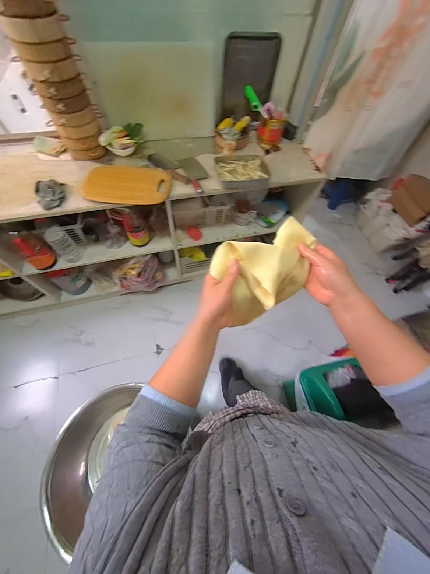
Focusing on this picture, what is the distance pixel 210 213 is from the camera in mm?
1141

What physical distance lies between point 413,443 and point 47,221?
4.135 feet

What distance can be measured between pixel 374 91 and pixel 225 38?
3.047 ft

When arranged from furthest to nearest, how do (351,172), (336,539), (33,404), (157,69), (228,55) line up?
(351,172) → (33,404) → (228,55) → (157,69) → (336,539)

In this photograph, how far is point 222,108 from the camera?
1070 mm

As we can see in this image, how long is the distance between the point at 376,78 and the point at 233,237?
115.4 centimetres

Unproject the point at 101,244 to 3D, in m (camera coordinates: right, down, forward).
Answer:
(-0.611, -0.228, 1.110)

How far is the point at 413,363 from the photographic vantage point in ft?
0.964

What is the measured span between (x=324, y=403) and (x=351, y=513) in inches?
31.13

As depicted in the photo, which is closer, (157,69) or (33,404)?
(157,69)

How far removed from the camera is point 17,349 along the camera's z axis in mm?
1160

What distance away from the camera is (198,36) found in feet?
2.741

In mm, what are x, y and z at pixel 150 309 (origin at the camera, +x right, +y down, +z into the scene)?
(-417, 146, 1335)

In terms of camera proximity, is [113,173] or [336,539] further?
[113,173]

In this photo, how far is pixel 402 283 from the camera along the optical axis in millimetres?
1546

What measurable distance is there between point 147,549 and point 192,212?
1.146 meters

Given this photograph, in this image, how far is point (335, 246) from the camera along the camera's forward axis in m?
1.657

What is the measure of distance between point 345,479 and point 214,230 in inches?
44.11

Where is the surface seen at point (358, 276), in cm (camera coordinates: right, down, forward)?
(114.8, -8.7, 166.1)

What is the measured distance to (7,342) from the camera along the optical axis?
1166mm

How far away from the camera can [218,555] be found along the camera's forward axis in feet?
0.495

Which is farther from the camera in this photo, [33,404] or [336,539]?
[33,404]

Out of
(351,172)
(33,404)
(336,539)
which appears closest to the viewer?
(336,539)
